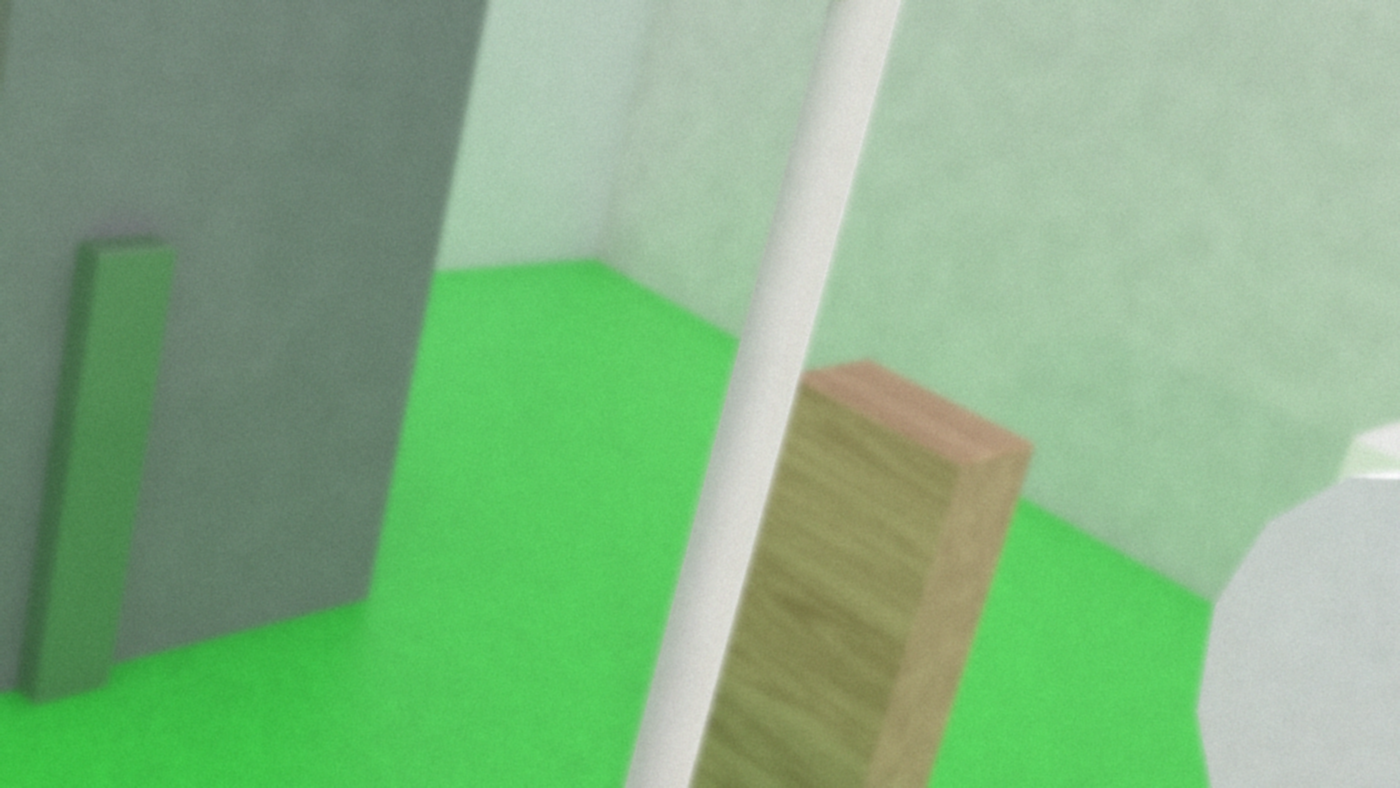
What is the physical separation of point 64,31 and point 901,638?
0.948 meters

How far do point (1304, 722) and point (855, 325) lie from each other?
322.3cm

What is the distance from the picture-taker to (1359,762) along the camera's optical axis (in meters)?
0.417

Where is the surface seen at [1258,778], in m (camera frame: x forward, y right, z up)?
(0.438, 0.113, -0.078)

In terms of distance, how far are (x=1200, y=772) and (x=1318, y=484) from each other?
572 millimetres

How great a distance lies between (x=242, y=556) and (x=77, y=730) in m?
0.291

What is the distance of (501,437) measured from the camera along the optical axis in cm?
316.9

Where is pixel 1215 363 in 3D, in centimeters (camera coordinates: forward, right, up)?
(318.0, 75.8, 4.5)

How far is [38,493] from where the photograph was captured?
2163mm

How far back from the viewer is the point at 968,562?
1.677m

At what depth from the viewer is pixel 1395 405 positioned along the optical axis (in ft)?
9.822

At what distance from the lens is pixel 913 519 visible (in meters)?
1.638

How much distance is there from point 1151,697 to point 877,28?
105.68 inches

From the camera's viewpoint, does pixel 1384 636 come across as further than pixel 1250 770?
No

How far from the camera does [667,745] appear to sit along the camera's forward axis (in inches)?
13.08

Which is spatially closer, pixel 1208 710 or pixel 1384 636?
pixel 1384 636

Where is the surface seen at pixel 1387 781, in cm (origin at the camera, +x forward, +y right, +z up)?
(41.2, 13.1, -7.4)

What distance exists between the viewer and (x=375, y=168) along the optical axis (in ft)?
7.627

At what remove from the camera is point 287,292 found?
7.557ft

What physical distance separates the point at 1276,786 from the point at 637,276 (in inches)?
140.69
